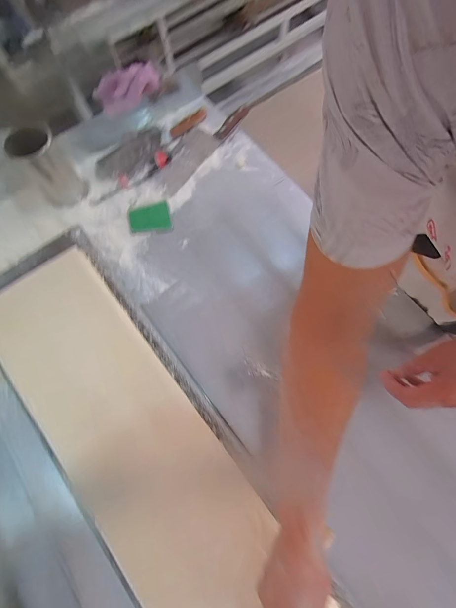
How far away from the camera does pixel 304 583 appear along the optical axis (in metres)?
0.318

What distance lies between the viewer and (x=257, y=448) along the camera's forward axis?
19.90 inches

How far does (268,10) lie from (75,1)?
4.904 ft

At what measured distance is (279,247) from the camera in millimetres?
640

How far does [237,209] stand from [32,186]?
448mm

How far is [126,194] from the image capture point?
2.272 ft

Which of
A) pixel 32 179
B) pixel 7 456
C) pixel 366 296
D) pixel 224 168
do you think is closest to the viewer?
pixel 366 296

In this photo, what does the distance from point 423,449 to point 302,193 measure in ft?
1.904

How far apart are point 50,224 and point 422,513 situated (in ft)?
3.001

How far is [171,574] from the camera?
0.448m

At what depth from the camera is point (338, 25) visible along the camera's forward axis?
0.163 metres

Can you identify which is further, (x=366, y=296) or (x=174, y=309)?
(x=174, y=309)

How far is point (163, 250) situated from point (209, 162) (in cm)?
27.3

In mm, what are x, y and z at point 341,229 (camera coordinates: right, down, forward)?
(91, -59, 227)

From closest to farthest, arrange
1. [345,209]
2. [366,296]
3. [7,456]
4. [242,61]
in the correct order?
[345,209]
[366,296]
[7,456]
[242,61]

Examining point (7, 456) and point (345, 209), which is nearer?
point (345, 209)

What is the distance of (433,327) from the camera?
23.38 inches

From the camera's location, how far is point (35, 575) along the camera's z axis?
0.489 m

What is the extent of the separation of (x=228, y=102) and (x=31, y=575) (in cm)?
246.4

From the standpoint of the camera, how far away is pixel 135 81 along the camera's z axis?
0.659 metres

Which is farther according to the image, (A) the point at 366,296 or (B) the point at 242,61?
(B) the point at 242,61

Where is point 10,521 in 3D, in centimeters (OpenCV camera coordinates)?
(-37.5, 37.5, 49.1)

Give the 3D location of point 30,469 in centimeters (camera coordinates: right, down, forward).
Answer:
(-37.1, 31.0, 53.6)
